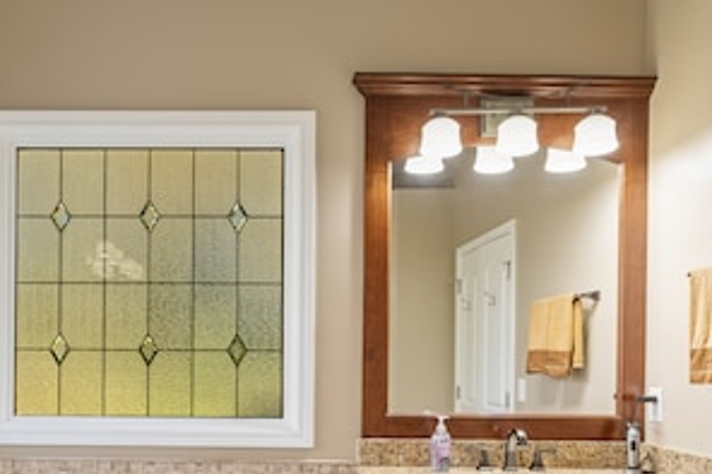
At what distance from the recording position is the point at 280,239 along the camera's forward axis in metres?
2.99

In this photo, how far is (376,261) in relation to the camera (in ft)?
9.65

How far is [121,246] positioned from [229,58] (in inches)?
31.1

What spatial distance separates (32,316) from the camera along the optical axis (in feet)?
9.36

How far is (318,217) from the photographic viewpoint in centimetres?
295

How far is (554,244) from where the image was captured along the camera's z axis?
3.08m

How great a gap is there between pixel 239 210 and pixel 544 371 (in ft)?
4.14

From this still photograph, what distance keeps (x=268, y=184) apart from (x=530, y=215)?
967 millimetres

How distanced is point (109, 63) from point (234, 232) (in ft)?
2.48

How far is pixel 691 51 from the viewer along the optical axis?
2.90 metres

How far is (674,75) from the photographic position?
9.85 feet

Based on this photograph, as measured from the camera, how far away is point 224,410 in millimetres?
2904

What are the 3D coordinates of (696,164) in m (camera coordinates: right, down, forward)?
(1.08, -0.21, 2.81)

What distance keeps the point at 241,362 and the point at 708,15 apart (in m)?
1.90

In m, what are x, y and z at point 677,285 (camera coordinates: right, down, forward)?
(1.05, 0.17, 2.85)

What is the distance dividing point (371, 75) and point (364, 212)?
482mm

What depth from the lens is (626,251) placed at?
3.08 metres

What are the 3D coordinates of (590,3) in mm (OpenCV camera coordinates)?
(825, -824, 3183)
